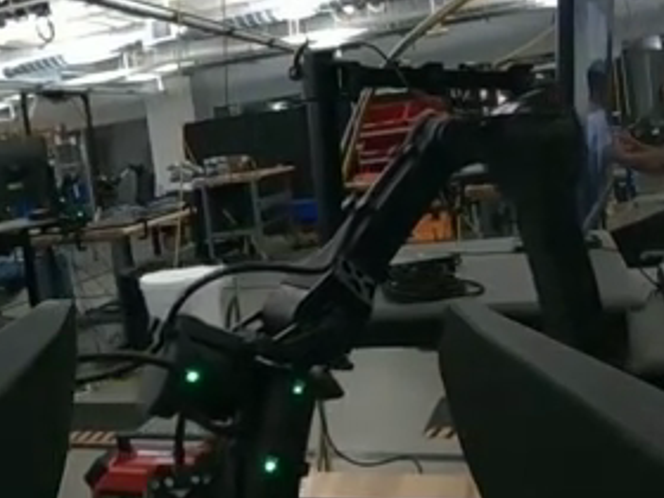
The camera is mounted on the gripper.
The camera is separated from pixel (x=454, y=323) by 11 centimeters.
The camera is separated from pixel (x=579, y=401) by 8 centimeters.
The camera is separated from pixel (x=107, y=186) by 571 centimeters.
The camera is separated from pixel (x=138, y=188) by 576 centimeters.
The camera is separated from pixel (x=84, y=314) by 508 centimeters.
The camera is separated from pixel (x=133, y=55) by 569 centimeters.
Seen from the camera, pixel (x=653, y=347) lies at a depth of 113 centimeters.
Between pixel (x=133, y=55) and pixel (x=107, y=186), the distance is 103 centimeters.
